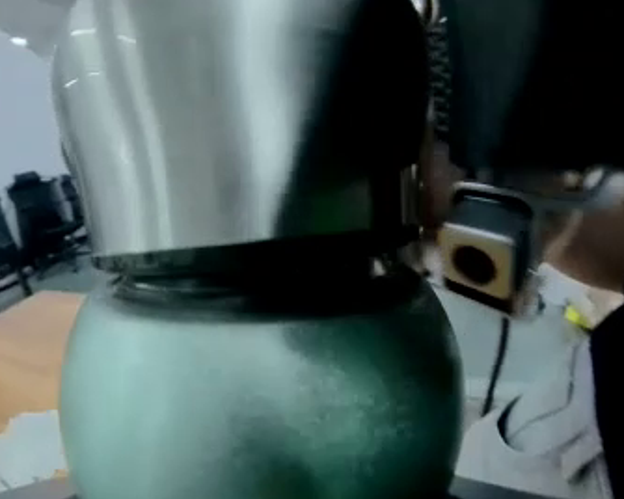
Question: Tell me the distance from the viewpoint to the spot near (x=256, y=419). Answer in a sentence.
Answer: The photo places the spot near (x=256, y=419) at a depth of 4.5 cm.

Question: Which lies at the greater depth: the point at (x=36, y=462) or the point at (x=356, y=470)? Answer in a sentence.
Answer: For the point at (x=36, y=462) versus the point at (x=356, y=470), the deeper object is the point at (x=36, y=462).

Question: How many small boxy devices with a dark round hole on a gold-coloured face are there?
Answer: Just one.

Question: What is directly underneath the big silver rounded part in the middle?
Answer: A rounded green object is directly underneath it.

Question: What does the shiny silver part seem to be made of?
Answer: Metal, perhaps brushed steel.

